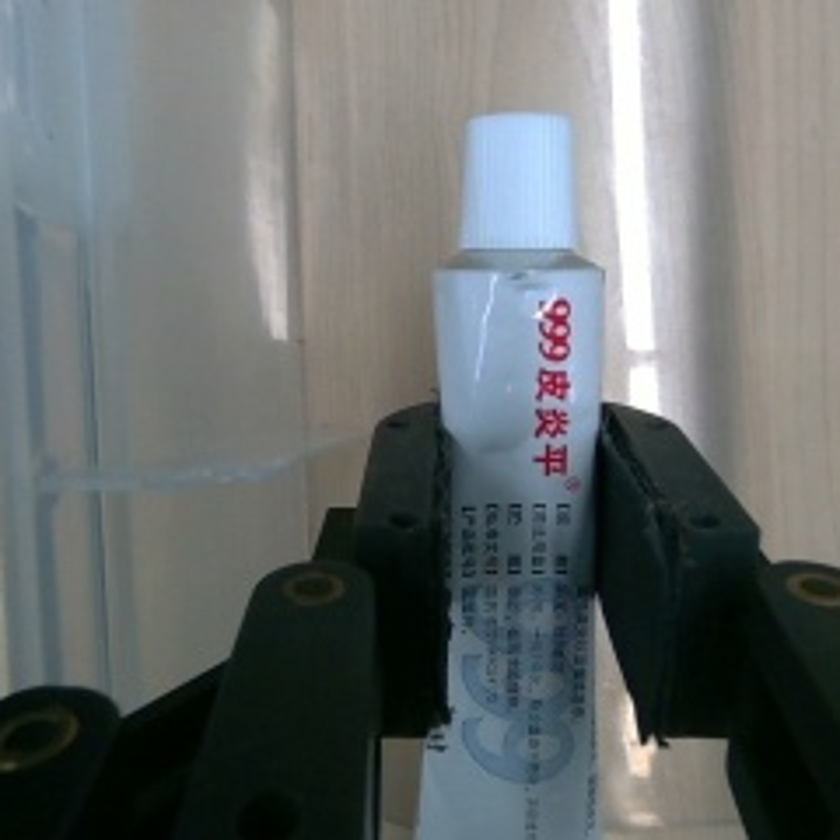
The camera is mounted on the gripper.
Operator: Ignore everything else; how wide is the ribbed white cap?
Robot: 0.013 m wide.
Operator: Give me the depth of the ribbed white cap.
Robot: Maybe 0.094 m.
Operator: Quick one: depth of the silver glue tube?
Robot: It's about 0.091 m away.
